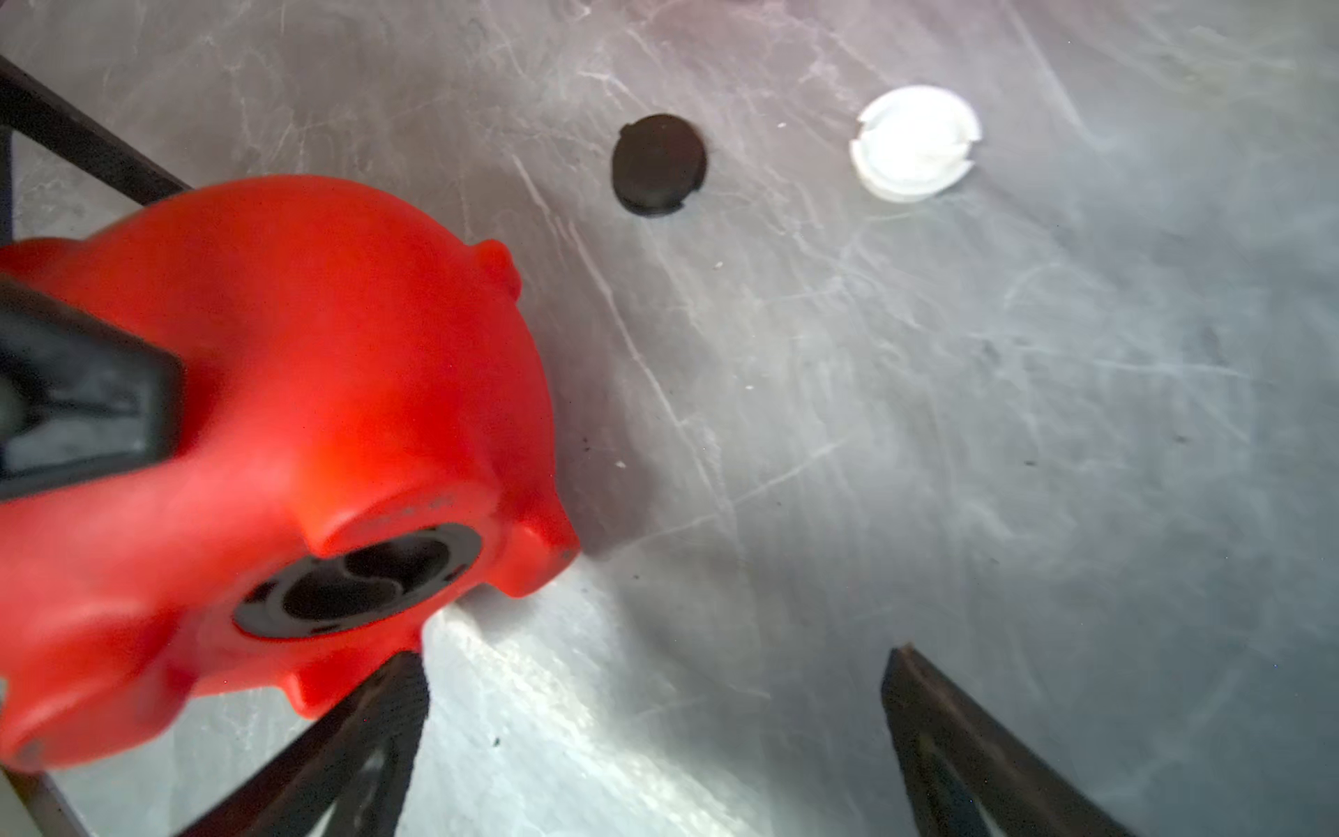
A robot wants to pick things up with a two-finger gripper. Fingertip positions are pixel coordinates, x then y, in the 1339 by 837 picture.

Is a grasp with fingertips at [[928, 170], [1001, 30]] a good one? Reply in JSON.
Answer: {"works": false, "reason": "finger_hits_object"}

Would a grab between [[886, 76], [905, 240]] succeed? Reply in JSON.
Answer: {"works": true}

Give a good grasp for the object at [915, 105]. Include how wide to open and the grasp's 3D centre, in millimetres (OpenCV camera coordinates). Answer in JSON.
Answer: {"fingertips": [[823, 133], [1007, 175]], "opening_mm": 56, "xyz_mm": [81, -76, 149]}

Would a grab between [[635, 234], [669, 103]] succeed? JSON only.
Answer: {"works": true}

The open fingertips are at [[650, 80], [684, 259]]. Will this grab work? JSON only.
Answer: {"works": true}

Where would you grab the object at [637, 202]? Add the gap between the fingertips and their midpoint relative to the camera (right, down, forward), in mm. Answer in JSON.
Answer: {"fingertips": [[654, 262], [665, 80]], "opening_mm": 70, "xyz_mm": [2, -81, 169]}

